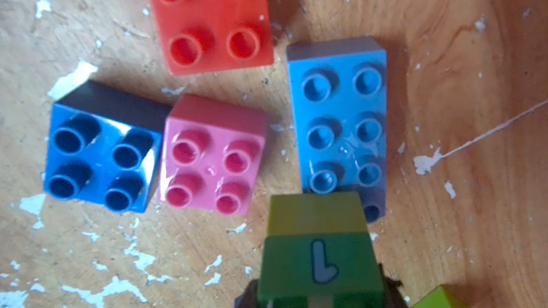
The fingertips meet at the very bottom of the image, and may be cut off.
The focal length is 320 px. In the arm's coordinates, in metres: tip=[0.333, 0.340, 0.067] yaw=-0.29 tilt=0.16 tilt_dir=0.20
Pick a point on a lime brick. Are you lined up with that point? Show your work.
Lime brick: pixel (303, 215)
Spot straight below the gripper: (323, 299)
Offset right in the picture: about -0.005 m
Offset up in the picture: about 0.017 m
Picture right, in the arm's axes = (cos(yaw), sin(yaw)) = (cos(-0.29), sin(-0.29)) = (0.958, -0.286)
Picture up, in the arm's axes = (-sin(yaw), cos(yaw)) = (0.286, 0.958)
Move = offset right * picture right + offset up * picture up = -0.005 * (0.958, -0.286) + 0.017 * (0.286, 0.958) = (0.000, 0.018) m
Goal = tip + move = (0.333, 0.340) + (0.000, 0.018) = (0.333, 0.358) m
Distance to move = sqrt(0.000^2 + 0.018^2) = 0.018 m
Lined up (within 0.02 m)? 0.018 < 0.02, so yes
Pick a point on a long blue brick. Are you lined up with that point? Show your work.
Long blue brick: pixel (338, 71)
Spot straight below the gripper: (323, 299)
Offset right in the picture: about 0.008 m
Offset up in the picture: about 0.057 m
Picture right, in the arm's axes = (cos(yaw), sin(yaw)) = (cos(-0.29), sin(-0.29)) = (0.958, -0.286)
Picture up, in the arm's axes = (-sin(yaw), cos(yaw)) = (0.286, 0.958)
Move = offset right * picture right + offset up * picture up = 0.008 * (0.958, -0.286) + 0.057 * (0.286, 0.958) = (0.024, 0.052) m
Goal = tip + move = (0.333, 0.340) + (0.024, 0.052) = (0.357, 0.392) m
Distance to move = sqrt(0.024^2 + 0.052^2) = 0.057 m
Lined up (within 0.02 m)? 0.057 >= 0.02, so no
